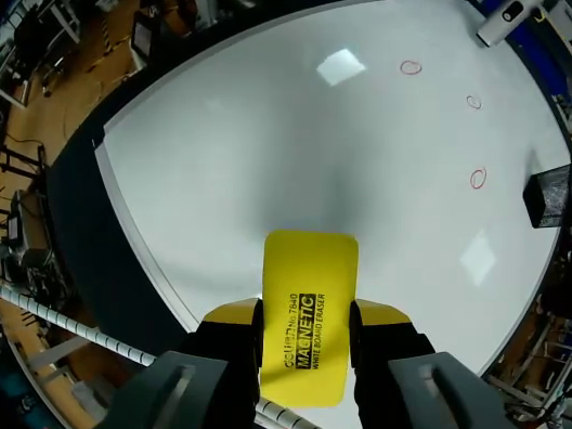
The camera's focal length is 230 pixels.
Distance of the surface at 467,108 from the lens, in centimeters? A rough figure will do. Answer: 21 centimeters
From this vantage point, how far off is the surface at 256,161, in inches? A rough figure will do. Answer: 8 inches
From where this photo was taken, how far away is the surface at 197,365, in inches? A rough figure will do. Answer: 2 inches
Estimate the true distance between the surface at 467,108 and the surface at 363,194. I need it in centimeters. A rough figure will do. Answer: 21 centimeters
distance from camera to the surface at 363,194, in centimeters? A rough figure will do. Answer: 20 centimeters
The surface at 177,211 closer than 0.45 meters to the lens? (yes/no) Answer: Yes
